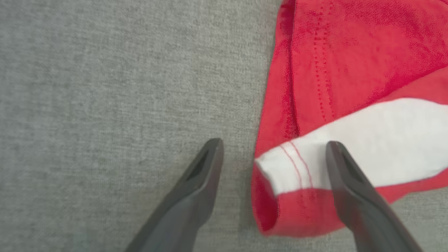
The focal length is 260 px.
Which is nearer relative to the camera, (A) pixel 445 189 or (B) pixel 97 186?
(B) pixel 97 186

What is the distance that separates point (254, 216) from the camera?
0.102 m

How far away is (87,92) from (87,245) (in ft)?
0.179

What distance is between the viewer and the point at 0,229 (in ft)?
0.300

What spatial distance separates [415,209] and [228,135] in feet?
0.366

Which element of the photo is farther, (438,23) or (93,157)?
(438,23)

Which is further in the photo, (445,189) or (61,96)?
(445,189)

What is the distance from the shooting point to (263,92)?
0.385 ft

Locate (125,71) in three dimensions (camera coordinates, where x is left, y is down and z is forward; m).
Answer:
(0.037, -0.021, 0.107)

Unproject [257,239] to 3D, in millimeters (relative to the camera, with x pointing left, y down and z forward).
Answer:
(-14, 48, 107)

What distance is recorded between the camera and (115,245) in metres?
0.097

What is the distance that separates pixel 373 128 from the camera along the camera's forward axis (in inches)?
4.10

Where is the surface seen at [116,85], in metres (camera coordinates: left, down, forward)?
(0.040, -0.016, 0.106)

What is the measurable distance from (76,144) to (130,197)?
27 millimetres

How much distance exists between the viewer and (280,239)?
4.28 inches

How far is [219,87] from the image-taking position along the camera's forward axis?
0.114 m

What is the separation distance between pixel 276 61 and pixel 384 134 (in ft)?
0.194

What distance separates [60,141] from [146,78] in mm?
37

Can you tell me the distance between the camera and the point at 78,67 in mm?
104

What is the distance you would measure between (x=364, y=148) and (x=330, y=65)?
0.045 m

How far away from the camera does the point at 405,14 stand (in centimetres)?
12.5
